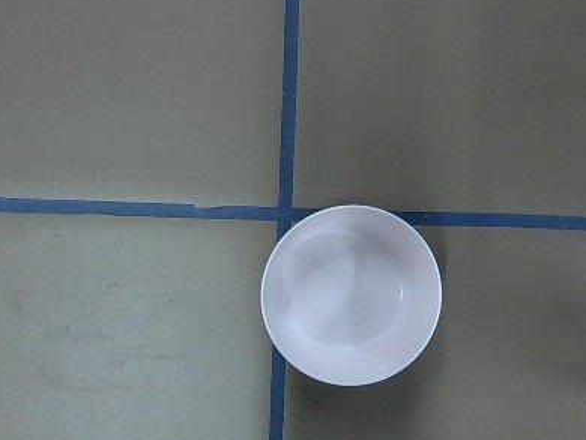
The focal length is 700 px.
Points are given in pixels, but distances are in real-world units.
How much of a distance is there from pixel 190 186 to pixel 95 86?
9.5cm

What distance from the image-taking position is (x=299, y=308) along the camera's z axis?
1.626 ft

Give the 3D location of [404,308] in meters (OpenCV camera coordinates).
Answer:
(0.078, 0.062, 0.488)

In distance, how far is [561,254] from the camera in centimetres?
50.7

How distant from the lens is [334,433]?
1.654 ft

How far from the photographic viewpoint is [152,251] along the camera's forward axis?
1.614ft

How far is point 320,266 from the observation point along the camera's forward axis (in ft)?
1.63

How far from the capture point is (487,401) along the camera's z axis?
509 millimetres

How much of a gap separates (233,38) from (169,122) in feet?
0.24

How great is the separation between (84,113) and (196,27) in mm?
98

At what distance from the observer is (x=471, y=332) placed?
50.6 cm

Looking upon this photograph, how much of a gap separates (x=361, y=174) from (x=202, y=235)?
0.12 metres

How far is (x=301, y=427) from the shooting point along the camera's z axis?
0.50 metres

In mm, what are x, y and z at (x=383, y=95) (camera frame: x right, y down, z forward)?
(64, -88, 496)

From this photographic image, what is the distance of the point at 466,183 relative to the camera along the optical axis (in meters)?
0.50

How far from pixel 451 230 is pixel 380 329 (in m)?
0.09

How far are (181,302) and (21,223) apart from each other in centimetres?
12.4

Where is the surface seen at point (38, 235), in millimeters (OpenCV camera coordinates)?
(-179, 11, 488)
